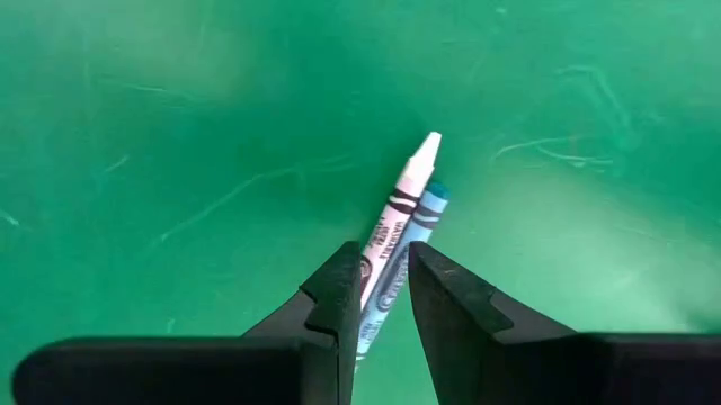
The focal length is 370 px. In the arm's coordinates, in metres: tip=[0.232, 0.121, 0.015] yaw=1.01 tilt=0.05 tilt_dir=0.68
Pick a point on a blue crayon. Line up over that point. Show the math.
Blue crayon: pixel (416, 225)
Going straight down, the gripper lands at: (389, 242)
Error right in the image ≈ 0.008 m
Error up in the image ≈ 0.005 m
Image right, in the arm's axes = (cos(yaw), sin(yaw)) = (cos(1.01), sin(1.01)) = (0.532, 0.847)
Image up, in the arm's axes = (-sin(yaw), cos(yaw)) = (-0.847, 0.532)
Move = error right * image right + error up * image up = 0.008 * (0.532, 0.847) + 0.005 * (-0.847, 0.532) = (0.000, 0.009) m
Target = tip + move = (0.232, 0.121) + (0.000, 0.009) = (0.232, 0.130) m
Length of the move = sqrt(0.000^2 + 0.009^2) = 0.009 m
Lined up before the move (within 0.02 m)? 0.009 < 0.02, so yes
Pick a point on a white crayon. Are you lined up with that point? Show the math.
White crayon: pixel (402, 207)
Going straight down, the gripper lands at: (389, 242)
Error right in the image ≈ 0.003 m
Error up in the image ≈ 0.012 m
Image right, in the arm's axes = (cos(yaw), sin(yaw)) = (cos(1.01), sin(1.01)) = (0.532, 0.847)
Image up, in the arm's axes = (-sin(yaw), cos(yaw)) = (-0.847, 0.532)
Move = error right * image right + error up * image up = 0.003 * (0.532, 0.847) + 0.012 * (-0.847, 0.532) = (-0.009, 0.009) m
Target = tip + move = (0.232, 0.121) + (-0.009, 0.009) = (0.223, 0.130) m
Length of the move = sqrt((-0.009)^2 + 0.009^2) = 0.013 m
Lined up (within 0.02 m)? 0.013 < 0.02, so yes
